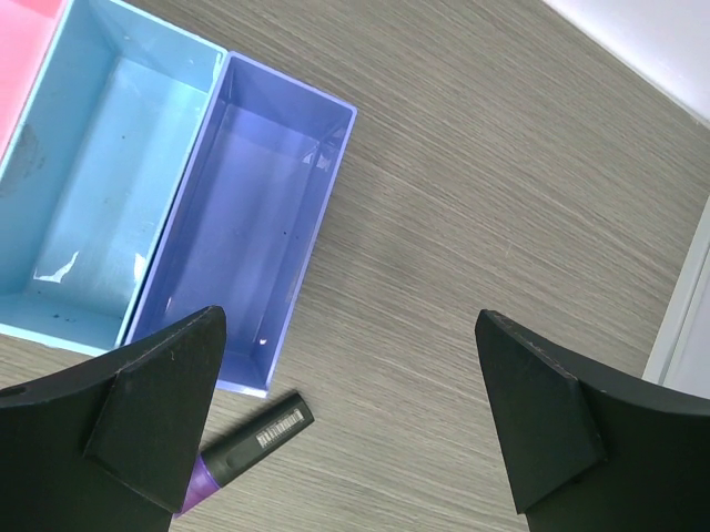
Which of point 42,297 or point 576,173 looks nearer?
point 42,297

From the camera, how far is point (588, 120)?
1.230 ft

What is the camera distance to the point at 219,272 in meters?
0.290

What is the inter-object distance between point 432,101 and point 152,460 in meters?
0.310

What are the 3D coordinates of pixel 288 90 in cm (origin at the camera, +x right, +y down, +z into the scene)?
(-3.8, -9.9, 24.4)

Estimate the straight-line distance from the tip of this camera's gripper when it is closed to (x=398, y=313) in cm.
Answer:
18.2

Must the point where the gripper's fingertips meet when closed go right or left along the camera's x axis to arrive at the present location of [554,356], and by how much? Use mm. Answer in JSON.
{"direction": "right", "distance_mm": 48}

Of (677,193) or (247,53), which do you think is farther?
(677,193)

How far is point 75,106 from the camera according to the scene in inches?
9.62

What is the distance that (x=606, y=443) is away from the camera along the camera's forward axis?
71 millimetres

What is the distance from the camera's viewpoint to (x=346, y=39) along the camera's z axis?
317 millimetres

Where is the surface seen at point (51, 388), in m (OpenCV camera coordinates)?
(-0.054, 0.022, 0.077)

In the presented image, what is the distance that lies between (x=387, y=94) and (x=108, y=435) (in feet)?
0.986

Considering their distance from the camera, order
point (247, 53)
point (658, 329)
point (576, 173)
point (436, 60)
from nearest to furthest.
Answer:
point (247, 53)
point (436, 60)
point (576, 173)
point (658, 329)

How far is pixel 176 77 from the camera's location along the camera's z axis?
27.7 cm

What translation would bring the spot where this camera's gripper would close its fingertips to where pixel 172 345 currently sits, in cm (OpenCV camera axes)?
(-4.3, 0.2, -4.1)

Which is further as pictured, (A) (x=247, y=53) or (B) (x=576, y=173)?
(B) (x=576, y=173)

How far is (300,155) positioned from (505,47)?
19.7 cm

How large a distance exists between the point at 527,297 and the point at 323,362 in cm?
17.7

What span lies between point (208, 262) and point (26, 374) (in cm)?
12.6

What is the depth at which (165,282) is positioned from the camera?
275mm

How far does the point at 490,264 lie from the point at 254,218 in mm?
187

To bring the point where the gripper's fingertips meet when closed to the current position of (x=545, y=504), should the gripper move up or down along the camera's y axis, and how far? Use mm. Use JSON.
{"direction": "down", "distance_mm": 35}

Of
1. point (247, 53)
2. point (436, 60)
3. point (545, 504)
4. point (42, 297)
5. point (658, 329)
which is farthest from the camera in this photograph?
point (658, 329)

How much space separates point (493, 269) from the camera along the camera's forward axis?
13.74 inches

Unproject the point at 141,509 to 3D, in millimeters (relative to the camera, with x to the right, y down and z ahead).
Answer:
(-47, 53, 93)

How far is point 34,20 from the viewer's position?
25.9 cm
